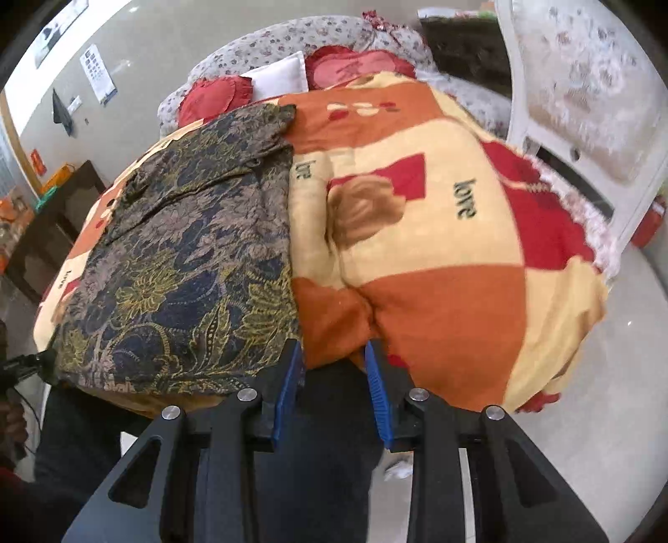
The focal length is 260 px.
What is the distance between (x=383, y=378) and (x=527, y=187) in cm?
32.9

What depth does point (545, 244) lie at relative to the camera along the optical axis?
0.659 feet

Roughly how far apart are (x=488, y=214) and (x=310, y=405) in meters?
0.226

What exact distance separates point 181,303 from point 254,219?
0.353 feet

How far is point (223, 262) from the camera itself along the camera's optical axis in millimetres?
213

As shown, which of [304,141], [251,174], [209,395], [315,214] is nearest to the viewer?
[209,395]

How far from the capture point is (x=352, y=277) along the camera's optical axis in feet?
0.835

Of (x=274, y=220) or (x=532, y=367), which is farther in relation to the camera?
(x=274, y=220)

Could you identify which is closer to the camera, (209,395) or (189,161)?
(209,395)

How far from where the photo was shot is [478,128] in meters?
0.355

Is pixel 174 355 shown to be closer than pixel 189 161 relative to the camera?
Yes

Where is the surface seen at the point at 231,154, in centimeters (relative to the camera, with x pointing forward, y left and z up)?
(35.8, 16.8, 20.4)

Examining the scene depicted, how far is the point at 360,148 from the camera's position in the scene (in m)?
0.359

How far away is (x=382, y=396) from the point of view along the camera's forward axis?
0.083 metres

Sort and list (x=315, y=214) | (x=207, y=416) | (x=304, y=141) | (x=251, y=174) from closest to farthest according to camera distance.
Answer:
(x=207, y=416) < (x=315, y=214) < (x=251, y=174) < (x=304, y=141)

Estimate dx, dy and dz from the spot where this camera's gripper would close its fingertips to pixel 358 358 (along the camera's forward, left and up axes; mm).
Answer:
(66, -18, -25)

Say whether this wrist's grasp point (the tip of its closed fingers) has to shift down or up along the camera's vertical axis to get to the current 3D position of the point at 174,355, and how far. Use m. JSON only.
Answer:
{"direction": "down", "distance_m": 0.023}

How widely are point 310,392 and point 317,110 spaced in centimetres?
45.6

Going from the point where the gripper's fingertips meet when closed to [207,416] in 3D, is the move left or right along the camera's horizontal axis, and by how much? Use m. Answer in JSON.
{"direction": "left", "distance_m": 0.041}

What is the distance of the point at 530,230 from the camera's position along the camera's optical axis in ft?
0.681

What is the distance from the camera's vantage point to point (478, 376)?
17.9cm

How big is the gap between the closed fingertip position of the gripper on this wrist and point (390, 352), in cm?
8.9

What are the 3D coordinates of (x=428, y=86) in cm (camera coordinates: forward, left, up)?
(43.5, -21.6, 44.3)

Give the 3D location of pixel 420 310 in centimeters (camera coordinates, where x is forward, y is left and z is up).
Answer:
(20.3, -7.1, -2.5)

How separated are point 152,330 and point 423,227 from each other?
261mm

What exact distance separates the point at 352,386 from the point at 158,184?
52.9 cm

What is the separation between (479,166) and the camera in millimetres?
246
